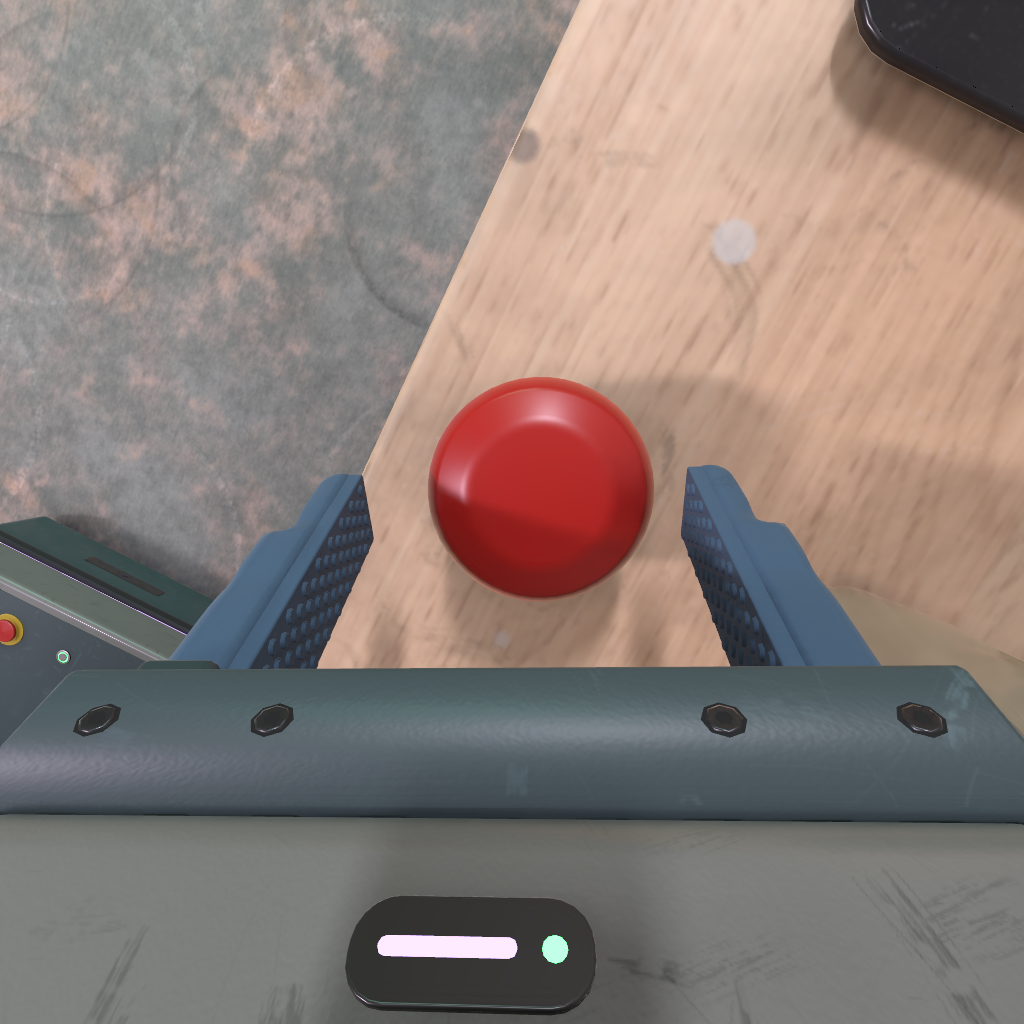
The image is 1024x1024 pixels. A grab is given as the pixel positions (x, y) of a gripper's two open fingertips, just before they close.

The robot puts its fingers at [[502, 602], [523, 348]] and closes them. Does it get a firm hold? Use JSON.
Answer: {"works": true}

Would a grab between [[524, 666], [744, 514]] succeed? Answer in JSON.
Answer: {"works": false, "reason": "slips"}

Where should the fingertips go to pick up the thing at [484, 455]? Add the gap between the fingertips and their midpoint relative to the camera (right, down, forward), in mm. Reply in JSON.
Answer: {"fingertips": [[408, 465], [679, 498]], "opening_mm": 83, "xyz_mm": [9, -9, 192]}

